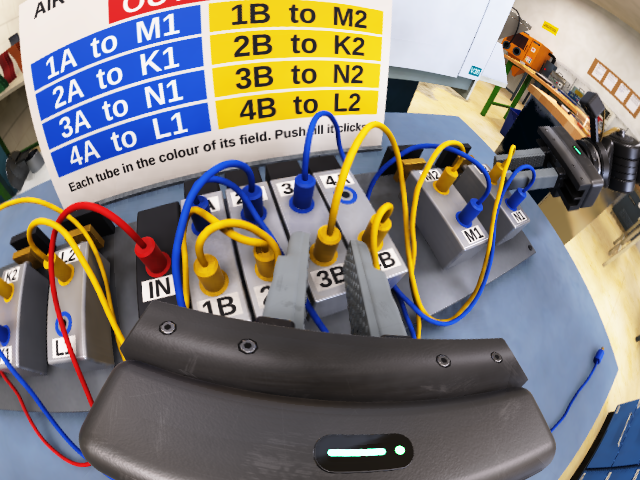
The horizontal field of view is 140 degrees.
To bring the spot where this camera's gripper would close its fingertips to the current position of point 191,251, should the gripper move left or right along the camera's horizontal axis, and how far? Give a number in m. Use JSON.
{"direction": "left", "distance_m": 0.088}

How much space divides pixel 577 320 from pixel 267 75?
510 millimetres

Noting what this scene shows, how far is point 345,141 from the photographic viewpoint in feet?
1.027

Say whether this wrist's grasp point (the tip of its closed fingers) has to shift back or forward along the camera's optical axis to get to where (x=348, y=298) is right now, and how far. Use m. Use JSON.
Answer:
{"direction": "back", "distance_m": 0.028}

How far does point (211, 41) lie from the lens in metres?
0.187

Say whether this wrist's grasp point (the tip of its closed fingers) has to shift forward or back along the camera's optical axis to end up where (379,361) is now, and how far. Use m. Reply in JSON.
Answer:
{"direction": "back", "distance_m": 0.094}

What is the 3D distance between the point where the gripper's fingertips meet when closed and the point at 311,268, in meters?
0.019

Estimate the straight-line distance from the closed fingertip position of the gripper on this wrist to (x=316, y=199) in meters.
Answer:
0.057

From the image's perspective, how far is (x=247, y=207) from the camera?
0.157 metres

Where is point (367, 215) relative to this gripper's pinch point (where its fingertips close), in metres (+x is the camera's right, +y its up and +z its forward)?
(0.032, 0.025, 0.042)

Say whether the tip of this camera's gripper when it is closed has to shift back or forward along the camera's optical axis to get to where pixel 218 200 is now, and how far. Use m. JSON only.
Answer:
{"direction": "forward", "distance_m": 0.030}

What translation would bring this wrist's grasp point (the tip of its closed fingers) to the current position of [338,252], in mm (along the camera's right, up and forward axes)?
(8, -2, 21)

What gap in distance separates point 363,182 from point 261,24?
202mm

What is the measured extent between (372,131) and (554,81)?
548.0cm

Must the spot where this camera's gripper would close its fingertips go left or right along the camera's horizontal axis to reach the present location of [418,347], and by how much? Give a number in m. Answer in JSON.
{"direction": "right", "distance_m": 0.023}

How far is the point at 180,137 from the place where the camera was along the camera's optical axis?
0.764 feet

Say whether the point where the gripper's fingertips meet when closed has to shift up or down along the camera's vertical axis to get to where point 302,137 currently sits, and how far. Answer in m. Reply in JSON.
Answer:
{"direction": "up", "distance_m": 0.126}

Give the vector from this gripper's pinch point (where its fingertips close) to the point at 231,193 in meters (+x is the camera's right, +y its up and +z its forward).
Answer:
(-0.070, 0.041, 0.035)

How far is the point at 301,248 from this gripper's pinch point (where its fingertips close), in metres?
0.027

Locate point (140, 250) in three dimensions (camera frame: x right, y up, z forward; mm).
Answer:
(-103, -6, 127)
